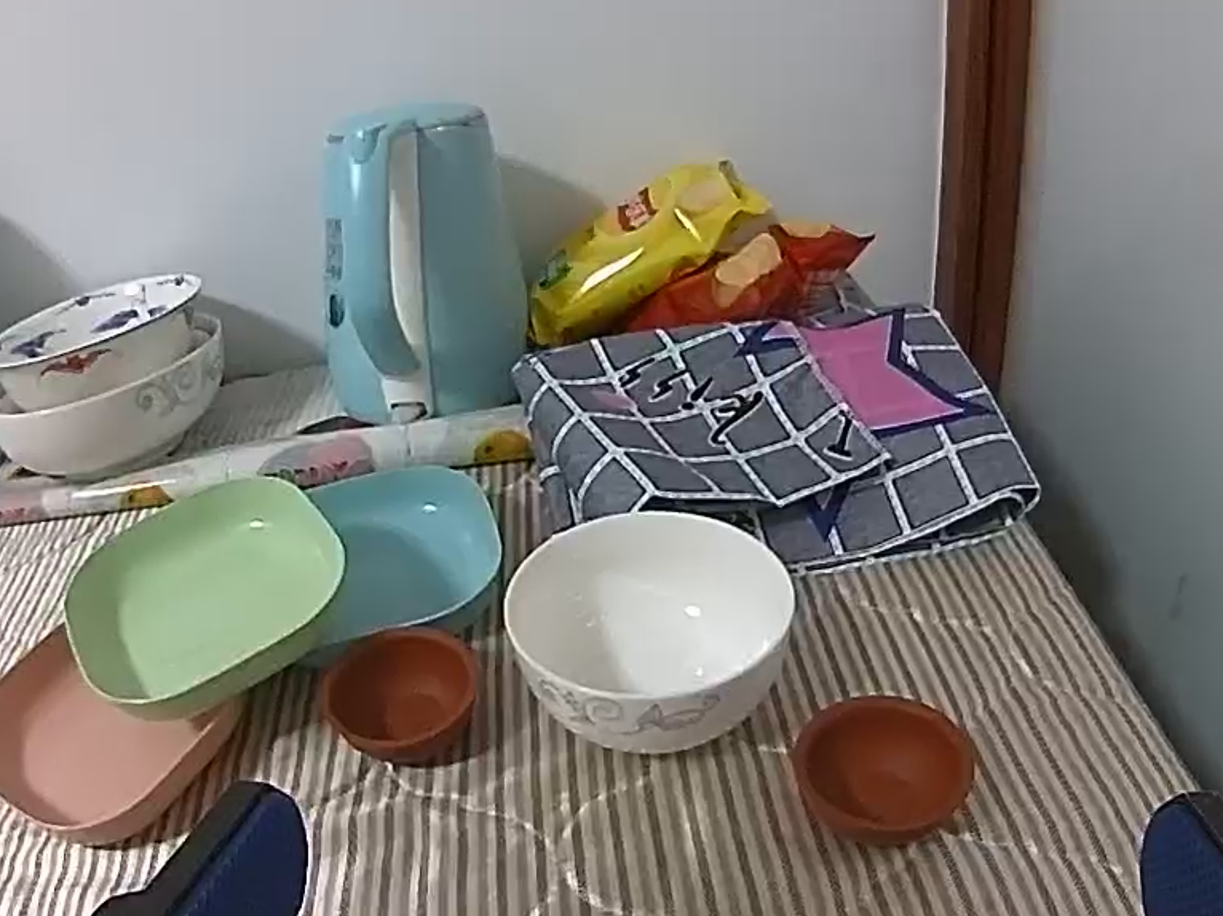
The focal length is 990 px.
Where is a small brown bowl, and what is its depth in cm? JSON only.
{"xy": [878, 766], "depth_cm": 40.1}
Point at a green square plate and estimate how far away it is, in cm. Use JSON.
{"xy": [187, 608], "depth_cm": 44.2}
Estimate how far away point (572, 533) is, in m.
0.452
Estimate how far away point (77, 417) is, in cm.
52.7
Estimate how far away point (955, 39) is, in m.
0.700
